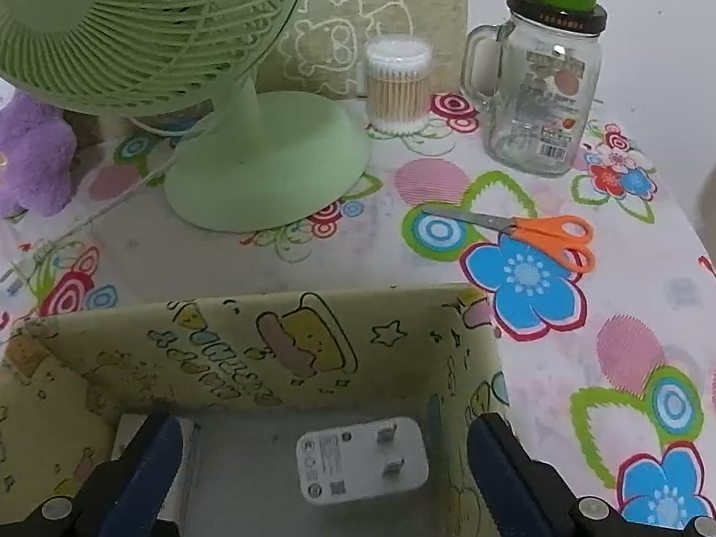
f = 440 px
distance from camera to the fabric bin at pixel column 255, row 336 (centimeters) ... 16
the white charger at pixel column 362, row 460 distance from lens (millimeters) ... 153
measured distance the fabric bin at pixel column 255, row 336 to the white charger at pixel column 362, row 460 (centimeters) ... 6
